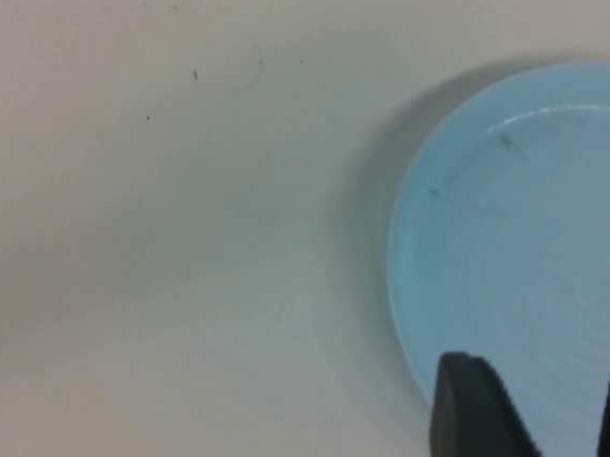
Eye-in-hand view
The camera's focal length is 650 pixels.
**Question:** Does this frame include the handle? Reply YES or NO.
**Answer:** NO

